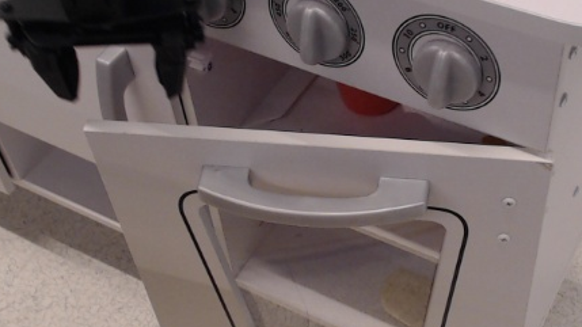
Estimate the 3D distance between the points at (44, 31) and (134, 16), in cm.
5.1
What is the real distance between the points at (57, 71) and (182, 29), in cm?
7.2
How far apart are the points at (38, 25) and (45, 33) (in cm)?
0.5
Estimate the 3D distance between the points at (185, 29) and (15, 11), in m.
0.084
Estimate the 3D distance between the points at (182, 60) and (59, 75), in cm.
6.7
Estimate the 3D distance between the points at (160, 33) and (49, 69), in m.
0.063
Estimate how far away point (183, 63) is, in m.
0.443
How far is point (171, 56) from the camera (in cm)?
43.8
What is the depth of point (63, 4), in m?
0.419
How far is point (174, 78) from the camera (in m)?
0.454
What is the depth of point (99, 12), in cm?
41.0
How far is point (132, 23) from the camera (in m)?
0.437
